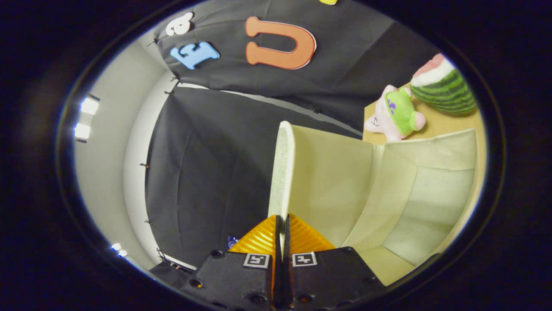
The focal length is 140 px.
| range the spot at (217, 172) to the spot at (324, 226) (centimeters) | 75.2 |
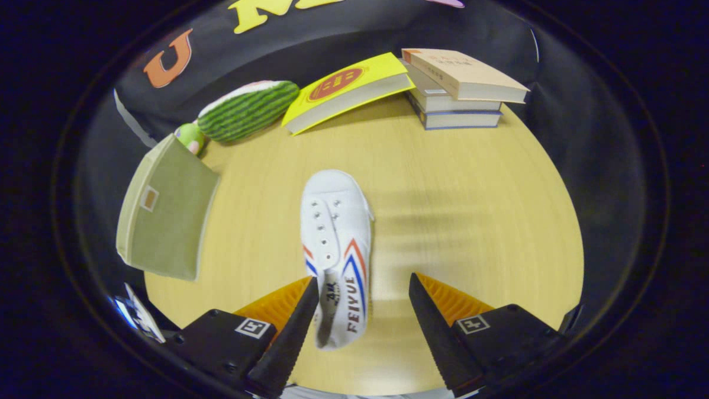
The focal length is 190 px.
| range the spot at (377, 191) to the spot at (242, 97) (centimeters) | 38.0 |
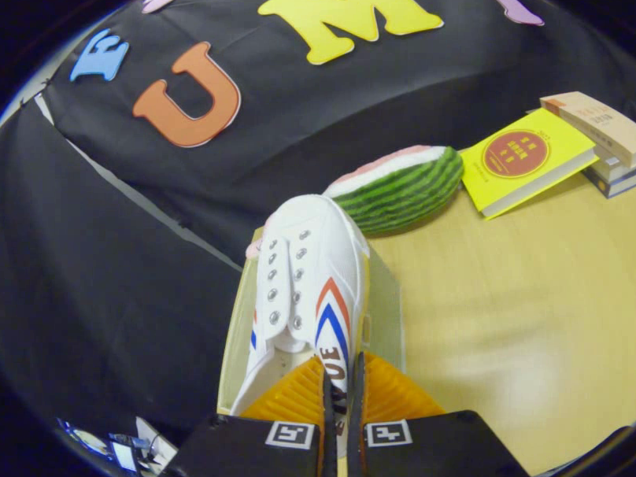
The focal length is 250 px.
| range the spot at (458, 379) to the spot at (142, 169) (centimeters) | 106.4 |
